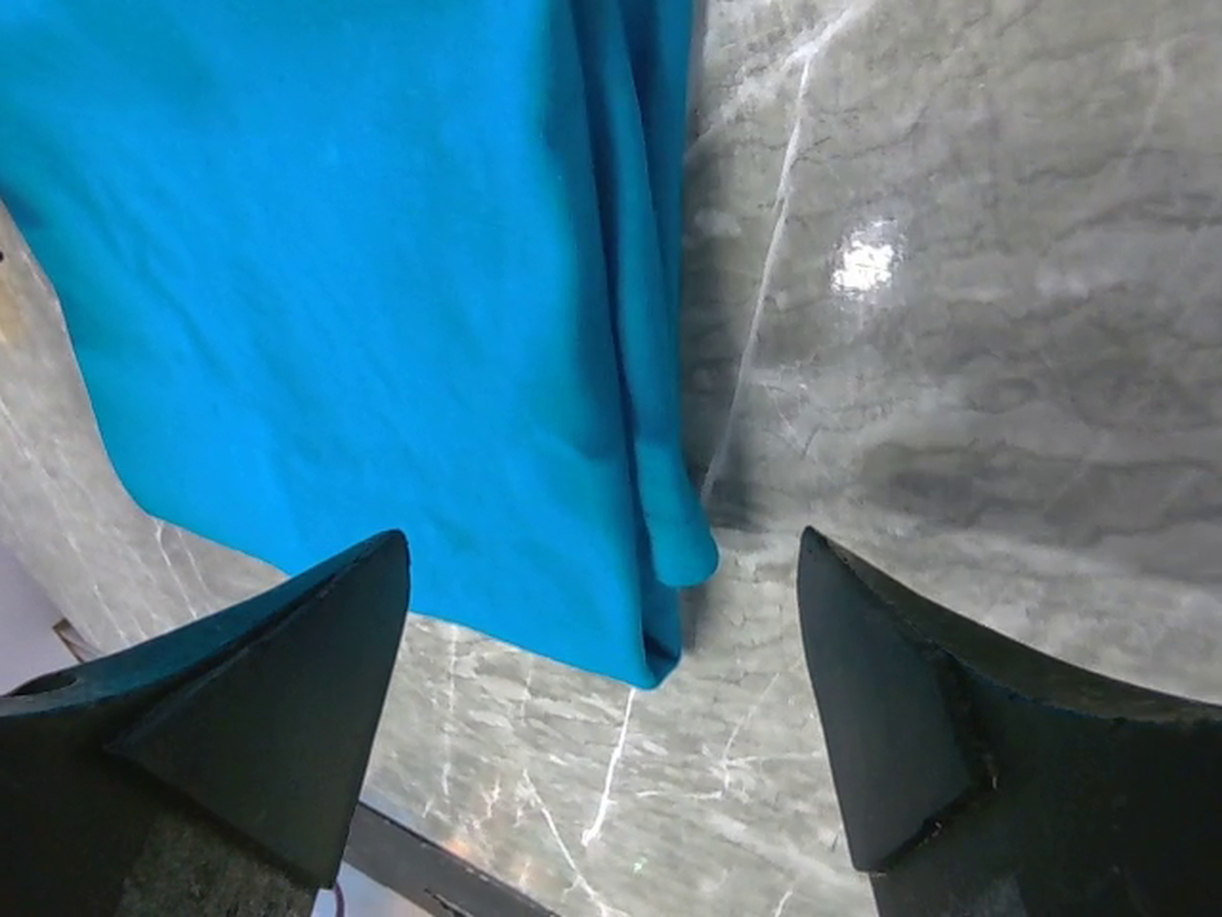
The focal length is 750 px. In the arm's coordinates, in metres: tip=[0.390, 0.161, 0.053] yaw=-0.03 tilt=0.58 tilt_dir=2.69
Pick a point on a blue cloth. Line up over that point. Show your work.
Blue cloth: pixel (354, 243)
Spot straight below the gripper: (645, 497)
Error right in the image ≈ -0.068 m
Error up in the image ≈ 0.045 m
Image right, in the arm's axes = (cos(yaw), sin(yaw)) = (cos(-0.03), sin(-0.03)) = (1.000, -0.030)
Image up, in the arm's axes = (-sin(yaw), cos(yaw)) = (0.030, 1.000)
Move = error right · image right + error up · image up = -0.068 · (1.000, -0.030) + 0.045 · (0.030, 1.000) = (-0.067, 0.047) m
Goal = tip + move = (0.390, 0.161) + (-0.067, 0.047) = (0.323, 0.208) m
Length of the move = √((-0.067)² + 0.047²) = 0.082 m
Lined up to begin with (within 0.02 m)? 0.082 ≥ 0.02, so no
